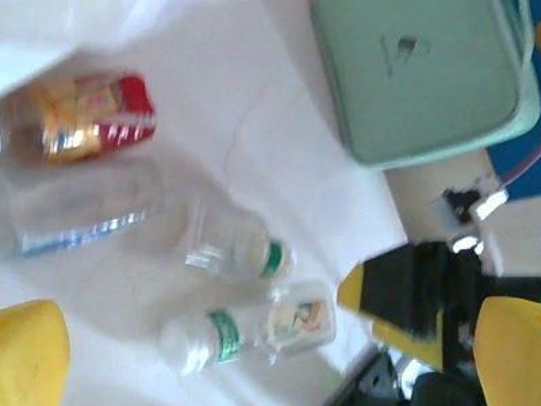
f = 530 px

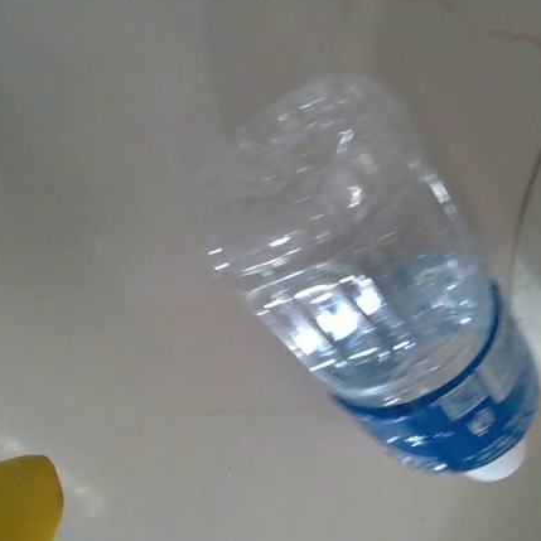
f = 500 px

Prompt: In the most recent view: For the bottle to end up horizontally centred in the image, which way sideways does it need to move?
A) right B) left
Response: B)

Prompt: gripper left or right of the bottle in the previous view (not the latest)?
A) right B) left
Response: A)

